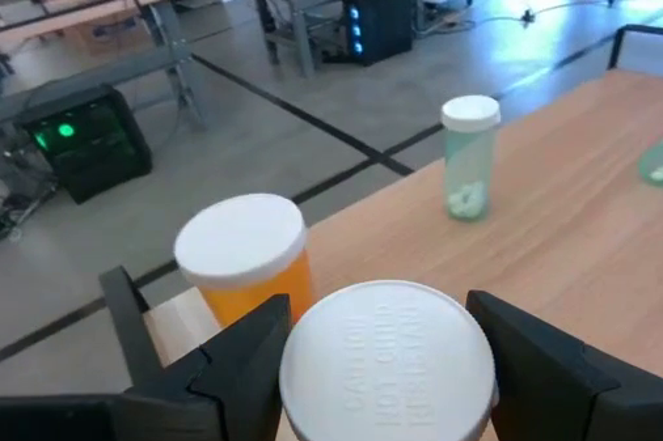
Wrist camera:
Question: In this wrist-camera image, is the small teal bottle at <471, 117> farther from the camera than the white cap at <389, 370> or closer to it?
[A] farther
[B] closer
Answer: [A]

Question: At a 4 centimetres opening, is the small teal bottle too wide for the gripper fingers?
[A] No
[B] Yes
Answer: [A]

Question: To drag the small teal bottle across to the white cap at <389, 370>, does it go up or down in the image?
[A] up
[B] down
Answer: [B]

